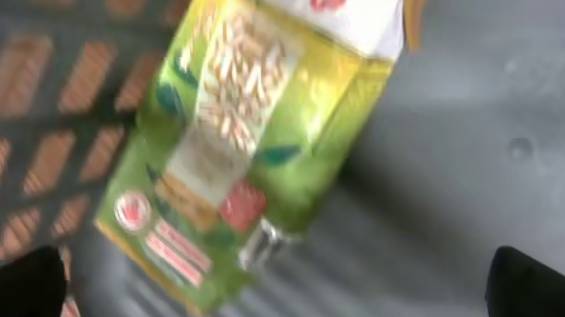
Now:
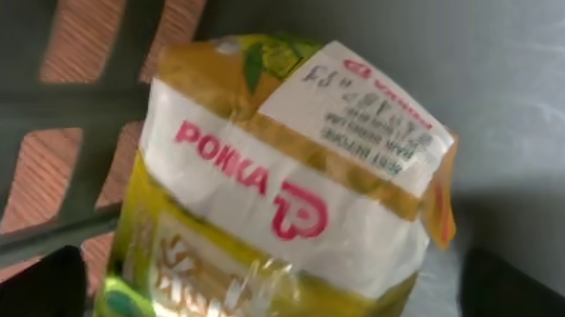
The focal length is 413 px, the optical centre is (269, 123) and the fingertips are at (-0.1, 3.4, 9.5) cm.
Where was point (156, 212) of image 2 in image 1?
[222, 2]
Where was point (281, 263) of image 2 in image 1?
[312, 27]
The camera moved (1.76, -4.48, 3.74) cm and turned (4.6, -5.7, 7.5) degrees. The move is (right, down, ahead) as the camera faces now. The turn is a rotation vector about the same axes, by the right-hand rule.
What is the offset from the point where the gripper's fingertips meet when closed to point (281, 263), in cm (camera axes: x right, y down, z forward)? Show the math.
Same point in image 1: (312, 27)
Lens distortion: small
With the camera's turn undone = (312, 27) rotated by (-4.6, 5.7, -7.5) degrees = (342, 53)
Shift in y = 53 - 263 = -210 px
Pixels from centre = 53 - 123 = -70 px
Depth = (focal length * move down - pixels from centre * move ahead) / shift = (413 * (-4.48) - (-70) * 3.74) / (-210) = (-1850.24 - (-261.8)) / (-210) = -1588.44 / (-210) = 7.6 cm
Right of the camera = (x - centre x) * depth / focal length = (281 - 269) * 7.6 / 413 = 0.2 cm
Down from the camera = (y - centre y) * depth / focal length = (263 - 123) * 7.6 / 413 = 2.6 cm
Offset = (right, down, depth) - fingertips = (0.2, 2.6, 7.6) - (-0.1, 3.4, 9.5) = (0.3, -0.8, -1.9) cm
Between the fingers? maybe
